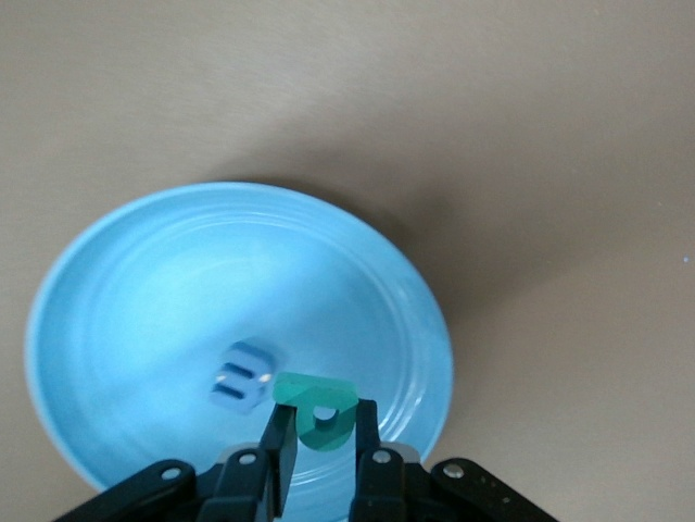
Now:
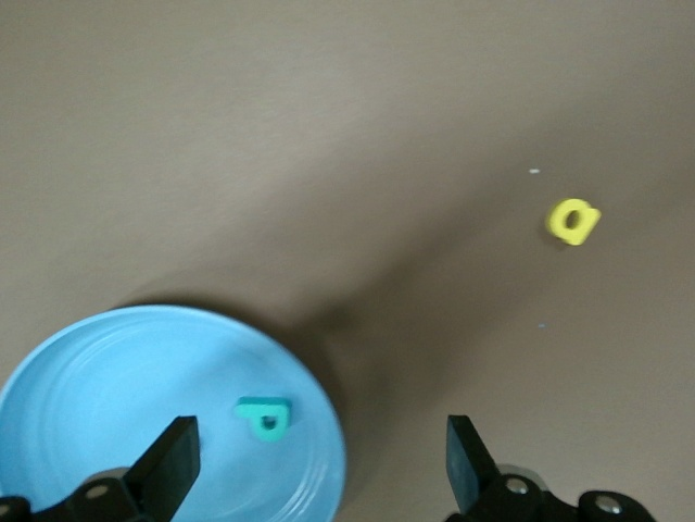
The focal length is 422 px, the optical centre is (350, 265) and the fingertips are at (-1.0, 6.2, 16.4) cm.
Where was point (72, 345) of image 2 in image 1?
[131, 231]
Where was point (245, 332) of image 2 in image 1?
[350, 229]
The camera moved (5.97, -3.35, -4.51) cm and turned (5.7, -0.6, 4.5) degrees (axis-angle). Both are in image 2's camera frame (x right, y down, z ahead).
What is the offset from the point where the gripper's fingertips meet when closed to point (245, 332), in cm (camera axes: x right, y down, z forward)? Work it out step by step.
In image 1: (350, 229)
Lens distortion: small
With the camera's turn undone = (350, 229) rotated by (-5.7, 0.6, -4.5) degrees = (353, 271)
Parallax in x = 353 - 245 = 108 px
Pixels from centre = 353 - 350 = 3 px
Depth = (focal length × move right - pixels from centre × move ahead) / parallax = (422 × 5.97 - 3 × (-4.51)) / 108 = (2519.34 - (-13.53)) / 108 = 2532.87 / 108 = 23.5 cm
Right of the camera = (x - centre x) × depth / focal length = (245 - 350) × 23.5 / 422 = -5.8 cm
Down from the camera = (y - centre y) × depth / focal length = (332 - 265) × 23.5 / 422 = 3.7 cm
From the fingertips = (right, down, depth) - fingertips = (-5.8, 3.7, 23.5) - (-1.0, 6.2, 16.4) = (-4.8, -2.5, 7.1) cm
Between the fingers? no
